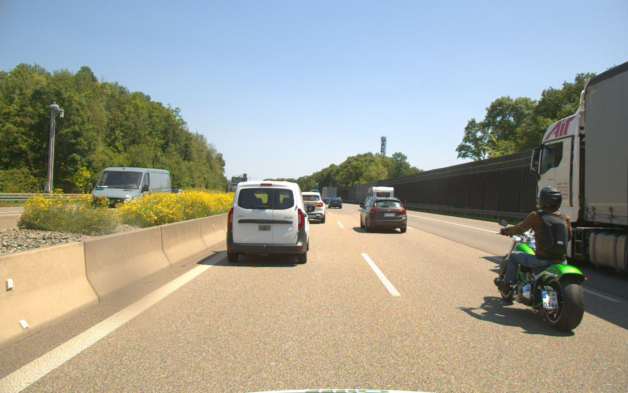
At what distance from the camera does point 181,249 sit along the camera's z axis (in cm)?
1194

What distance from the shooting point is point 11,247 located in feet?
23.9

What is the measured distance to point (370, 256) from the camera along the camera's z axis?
1383cm

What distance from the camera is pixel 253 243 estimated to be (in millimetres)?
10656

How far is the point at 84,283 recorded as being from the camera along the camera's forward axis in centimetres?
706

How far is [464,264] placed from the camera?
1232 centimetres

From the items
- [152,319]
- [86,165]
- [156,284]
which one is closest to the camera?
[152,319]

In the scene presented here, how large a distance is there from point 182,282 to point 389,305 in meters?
3.83

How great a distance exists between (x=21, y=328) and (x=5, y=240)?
2.82 metres

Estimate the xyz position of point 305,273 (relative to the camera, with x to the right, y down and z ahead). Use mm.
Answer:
(-267, 1523, 10560)

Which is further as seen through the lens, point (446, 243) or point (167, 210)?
point (446, 243)

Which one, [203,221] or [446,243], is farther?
[446,243]

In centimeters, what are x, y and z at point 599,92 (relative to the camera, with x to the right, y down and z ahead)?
(593, -203, 1118)

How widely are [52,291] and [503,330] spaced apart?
531 cm

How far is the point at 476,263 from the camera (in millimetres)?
12778

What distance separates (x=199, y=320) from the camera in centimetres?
655

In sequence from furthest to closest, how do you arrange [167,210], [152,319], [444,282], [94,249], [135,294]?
[167,210]
[444,282]
[135,294]
[94,249]
[152,319]

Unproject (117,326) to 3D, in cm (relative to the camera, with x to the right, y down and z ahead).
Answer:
(-236, 148, 619)

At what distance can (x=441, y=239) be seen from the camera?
19638 mm

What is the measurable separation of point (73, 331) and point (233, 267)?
5.51 meters

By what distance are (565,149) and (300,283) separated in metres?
7.70

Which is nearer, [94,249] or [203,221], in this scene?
[94,249]

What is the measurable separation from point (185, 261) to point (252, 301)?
4.52m
